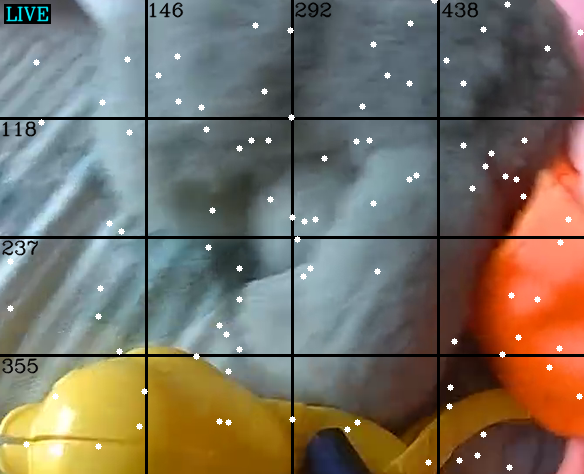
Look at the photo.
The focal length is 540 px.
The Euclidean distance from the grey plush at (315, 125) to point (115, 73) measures 2.0 inches.
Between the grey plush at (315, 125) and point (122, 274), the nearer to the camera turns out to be the grey plush at (315, 125).
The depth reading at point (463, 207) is 4.4 inches.
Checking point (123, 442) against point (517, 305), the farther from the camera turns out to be point (517, 305).
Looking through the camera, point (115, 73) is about 4.8 inches away.
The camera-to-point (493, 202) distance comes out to 4.5 inches.
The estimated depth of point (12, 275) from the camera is 5.0 inches.
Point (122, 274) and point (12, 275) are 1.2 inches apart.
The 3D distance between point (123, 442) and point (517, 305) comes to 3.7 inches.
